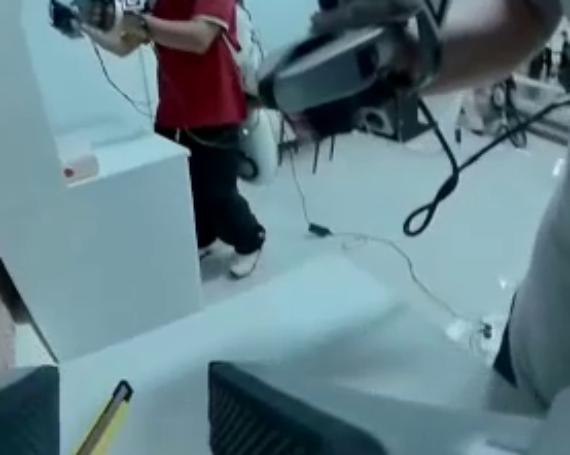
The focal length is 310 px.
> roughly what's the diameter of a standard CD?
About 12 cm
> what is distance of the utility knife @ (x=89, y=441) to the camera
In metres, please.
0.22
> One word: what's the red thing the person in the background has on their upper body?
Shirt
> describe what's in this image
A wrist-camera view over a white surface with a slim yellow and black tool between dark gripper fingers, while a person in red and dark pants stands behind a white counter and someone's arm with a grey device is close by on the right.
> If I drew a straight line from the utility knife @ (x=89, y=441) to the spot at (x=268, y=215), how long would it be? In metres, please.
1.76
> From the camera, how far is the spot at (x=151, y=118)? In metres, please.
1.88
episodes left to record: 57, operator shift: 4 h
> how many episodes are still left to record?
There are 57 episodes left to record.
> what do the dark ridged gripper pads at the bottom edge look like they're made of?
They look like black rubber or a similar soft plastic.
